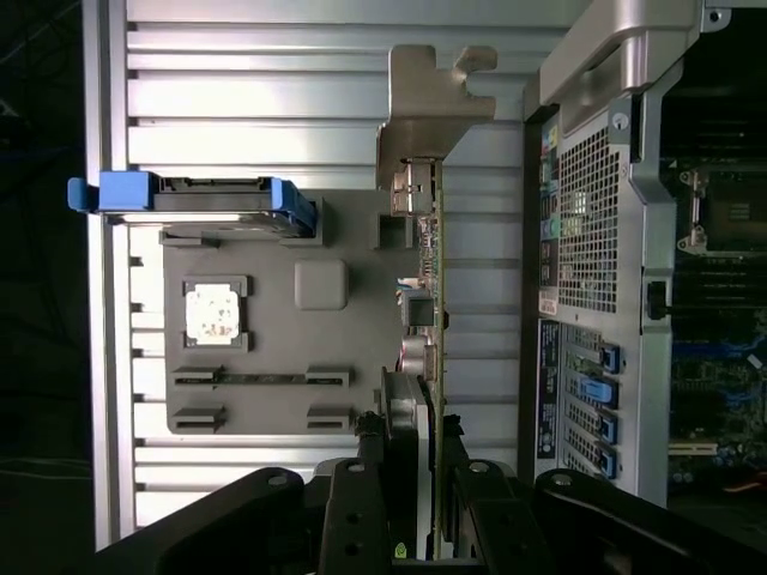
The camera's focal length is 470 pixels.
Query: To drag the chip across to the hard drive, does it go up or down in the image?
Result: Up
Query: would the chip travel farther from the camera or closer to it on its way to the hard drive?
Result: Closer
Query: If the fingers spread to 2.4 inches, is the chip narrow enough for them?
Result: Yes
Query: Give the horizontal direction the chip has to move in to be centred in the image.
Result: Right
